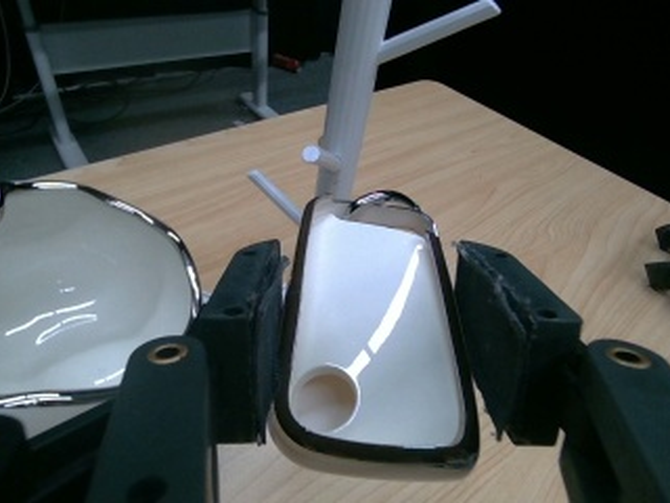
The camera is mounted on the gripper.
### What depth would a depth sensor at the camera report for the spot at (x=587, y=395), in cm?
6.7 cm

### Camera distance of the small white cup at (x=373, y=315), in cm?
9.7 cm

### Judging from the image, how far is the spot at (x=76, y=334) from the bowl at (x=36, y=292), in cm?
3.2 cm

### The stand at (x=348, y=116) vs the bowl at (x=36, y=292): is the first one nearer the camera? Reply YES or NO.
YES

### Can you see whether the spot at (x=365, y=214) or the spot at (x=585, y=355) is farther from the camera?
the spot at (x=365, y=214)

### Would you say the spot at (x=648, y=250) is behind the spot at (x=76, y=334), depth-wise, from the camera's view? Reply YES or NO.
YES

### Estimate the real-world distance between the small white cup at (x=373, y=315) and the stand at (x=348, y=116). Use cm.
13.0 cm

